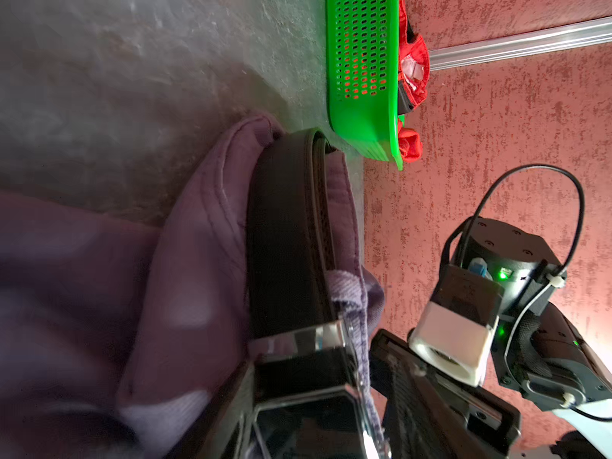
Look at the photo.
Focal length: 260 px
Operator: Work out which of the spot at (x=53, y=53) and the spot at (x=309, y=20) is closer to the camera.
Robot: The spot at (x=53, y=53).
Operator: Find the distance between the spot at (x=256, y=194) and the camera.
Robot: 0.138 metres.
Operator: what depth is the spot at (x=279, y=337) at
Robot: 0.104 metres.
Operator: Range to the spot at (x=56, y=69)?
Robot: 0.092 metres.
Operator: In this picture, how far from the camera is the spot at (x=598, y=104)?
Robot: 0.509 metres.
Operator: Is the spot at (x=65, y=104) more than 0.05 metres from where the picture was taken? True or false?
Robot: True.
